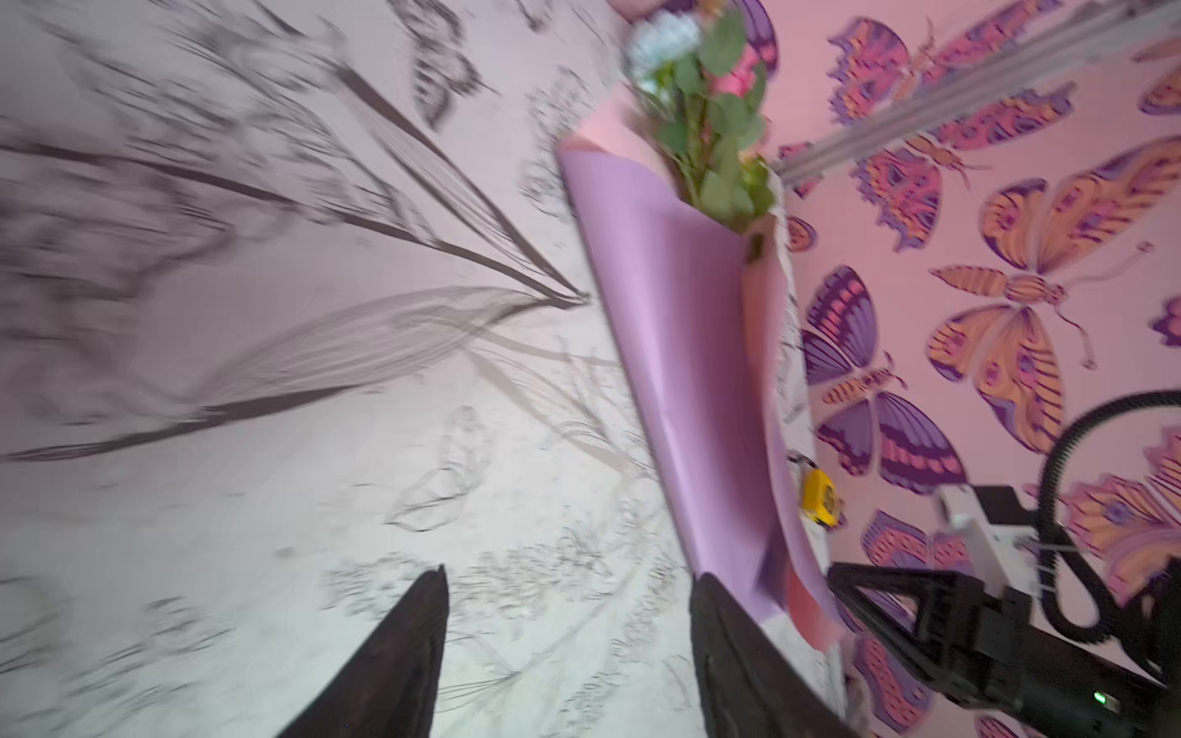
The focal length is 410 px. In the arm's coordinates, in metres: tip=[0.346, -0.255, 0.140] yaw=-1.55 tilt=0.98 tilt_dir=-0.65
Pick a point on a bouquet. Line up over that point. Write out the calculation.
Bouquet: pixel (690, 357)
Spot straight below the gripper: (364, 537)
Offset right in the image ≈ 0.230 m
Offset up in the image ≈ 0.111 m
Image right, in the arm's axes = (cos(yaw), sin(yaw)) = (cos(-1.55), sin(-1.55)) = (0.021, -1.000)
Image up, in the arm's axes = (-sin(yaw), cos(yaw)) = (1.000, 0.021)
Move = offset right × image right + offset up × image up = 0.230 × (0.021, -1.000) + 0.111 × (1.000, 0.021) = (0.116, -0.228) m
Goal = tip + move = (0.346, -0.255) + (0.116, -0.228) = (0.462, -0.483) m
Length of the move = √(0.116² + (-0.228)²) = 0.256 m
Lined up before the move (within 0.02 m)? 0.256 ≥ 0.02, so no
